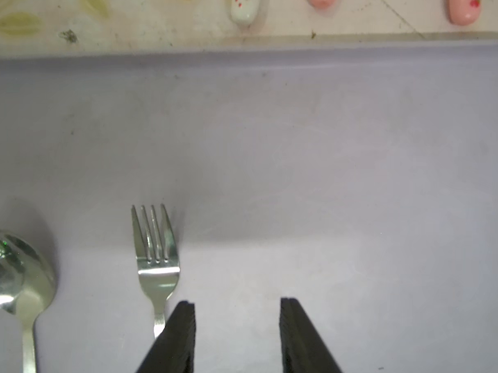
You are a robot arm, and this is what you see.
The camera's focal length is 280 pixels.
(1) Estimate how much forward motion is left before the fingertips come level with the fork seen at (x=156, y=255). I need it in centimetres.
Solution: approximately 5.6 centimetres
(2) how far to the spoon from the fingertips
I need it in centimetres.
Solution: approximately 12.5 centimetres
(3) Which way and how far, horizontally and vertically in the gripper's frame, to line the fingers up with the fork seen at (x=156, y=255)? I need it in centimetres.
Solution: left 4.7 centimetres, down 2.8 centimetres
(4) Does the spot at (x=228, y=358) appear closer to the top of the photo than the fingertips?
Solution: no
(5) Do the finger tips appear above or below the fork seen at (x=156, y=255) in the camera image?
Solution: below
